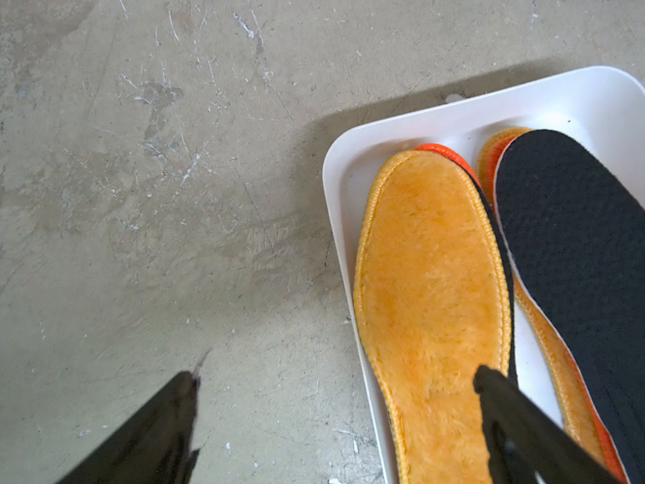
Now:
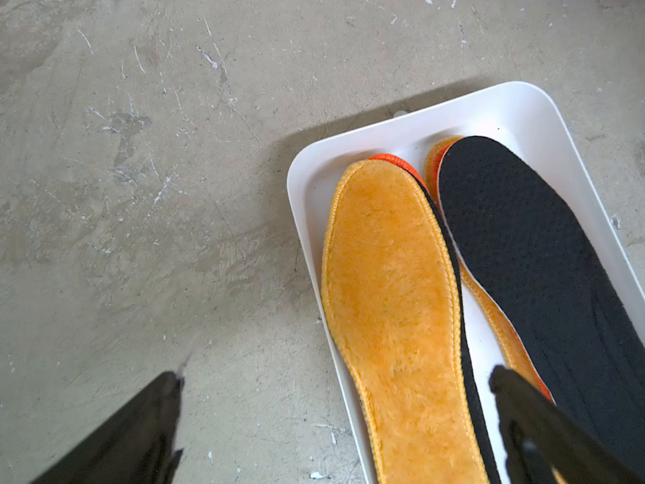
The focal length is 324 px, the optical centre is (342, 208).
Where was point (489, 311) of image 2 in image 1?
[542, 334]
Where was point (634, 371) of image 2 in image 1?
out of view
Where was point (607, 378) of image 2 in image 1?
out of view
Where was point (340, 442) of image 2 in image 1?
[362, 452]
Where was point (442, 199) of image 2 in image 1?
[499, 201]
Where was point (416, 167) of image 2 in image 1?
[470, 161]
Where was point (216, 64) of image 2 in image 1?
[252, 33]
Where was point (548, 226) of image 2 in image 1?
[625, 242]
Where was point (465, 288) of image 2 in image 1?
[519, 307]
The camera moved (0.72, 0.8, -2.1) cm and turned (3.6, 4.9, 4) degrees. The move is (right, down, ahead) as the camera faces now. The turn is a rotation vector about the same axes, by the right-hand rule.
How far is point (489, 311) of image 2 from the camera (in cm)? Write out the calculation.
In image 1: (542, 334)
Lens distortion: small, but non-square pixels can throw off triangulation
Estimated depth ≈ 21.5 cm
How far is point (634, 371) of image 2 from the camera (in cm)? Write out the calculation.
In image 1: out of view, so can't triangulate
Estimated depth ≈ 19.3 cm
